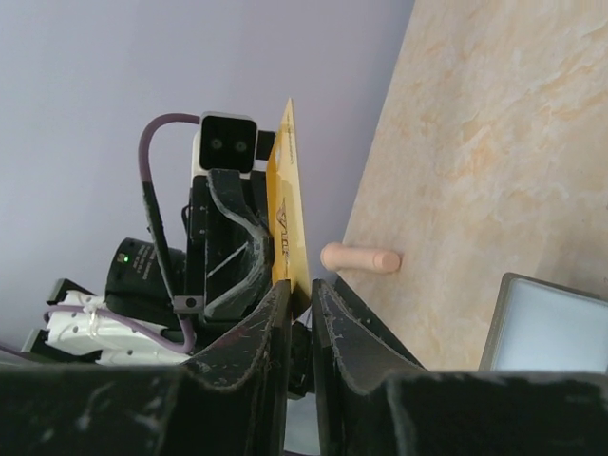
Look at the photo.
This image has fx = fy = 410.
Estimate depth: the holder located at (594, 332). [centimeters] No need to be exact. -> Relative to the camera, the holder located at (594, 332) sits at a depth of 22 centimetres.
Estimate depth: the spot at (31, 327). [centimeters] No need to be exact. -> Relative to the camera, the spot at (31, 327) sits at a depth of 75 centimetres.
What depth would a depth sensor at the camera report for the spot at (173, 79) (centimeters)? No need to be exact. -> The depth of the spot at (173, 79) is 73 centimetres.
